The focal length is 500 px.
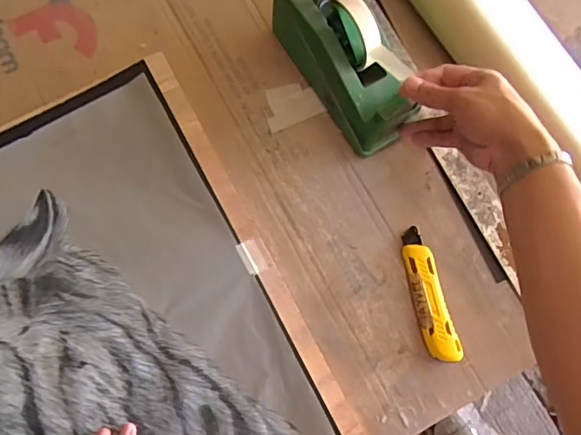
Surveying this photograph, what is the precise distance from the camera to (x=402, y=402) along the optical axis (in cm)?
53.7

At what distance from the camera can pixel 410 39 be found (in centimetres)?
61.7

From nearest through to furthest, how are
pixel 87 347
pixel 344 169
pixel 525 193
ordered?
1. pixel 525 193
2. pixel 87 347
3. pixel 344 169

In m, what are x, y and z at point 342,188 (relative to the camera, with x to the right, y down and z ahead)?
(0.061, -0.034, 0.582)

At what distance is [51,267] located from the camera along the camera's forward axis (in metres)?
0.55

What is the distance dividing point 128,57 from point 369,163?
321mm

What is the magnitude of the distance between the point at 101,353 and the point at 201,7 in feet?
1.42

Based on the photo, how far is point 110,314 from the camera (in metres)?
0.54

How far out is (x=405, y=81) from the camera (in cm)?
47.8

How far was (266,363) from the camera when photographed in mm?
533

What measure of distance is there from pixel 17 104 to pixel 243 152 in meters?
0.28

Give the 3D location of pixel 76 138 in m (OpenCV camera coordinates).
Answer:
(-0.241, -0.090, 0.568)

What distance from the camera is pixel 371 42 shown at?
0.50 meters

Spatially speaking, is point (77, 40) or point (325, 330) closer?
point (325, 330)

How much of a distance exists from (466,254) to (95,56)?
1.644 feet

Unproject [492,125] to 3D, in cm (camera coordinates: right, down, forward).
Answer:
(16.8, -7.7, 41.7)

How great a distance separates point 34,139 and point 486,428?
1198 mm

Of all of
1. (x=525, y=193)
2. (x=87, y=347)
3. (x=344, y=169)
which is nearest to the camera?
(x=525, y=193)

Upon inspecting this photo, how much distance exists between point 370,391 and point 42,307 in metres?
0.36

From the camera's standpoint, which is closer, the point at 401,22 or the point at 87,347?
the point at 87,347

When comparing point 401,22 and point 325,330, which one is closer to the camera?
point 325,330

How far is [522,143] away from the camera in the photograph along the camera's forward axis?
1.310ft

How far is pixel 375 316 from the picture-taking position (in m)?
0.55
